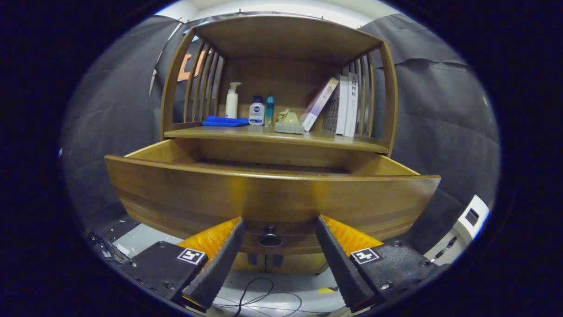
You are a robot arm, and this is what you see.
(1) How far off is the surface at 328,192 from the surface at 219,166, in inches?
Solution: 13.5
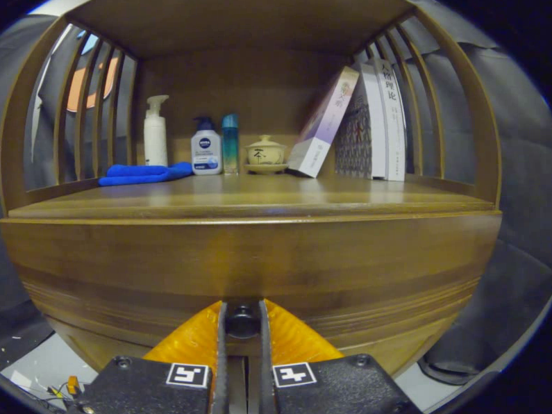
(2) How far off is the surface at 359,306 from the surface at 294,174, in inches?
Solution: 11.3
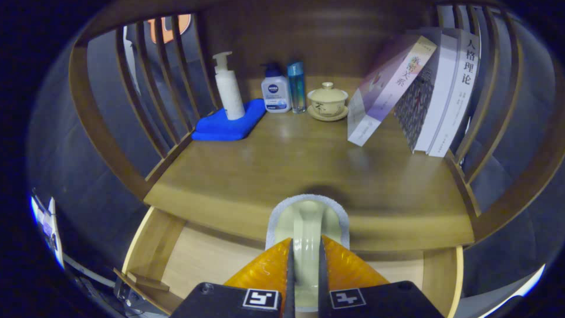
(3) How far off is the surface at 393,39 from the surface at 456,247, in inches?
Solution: 16.2
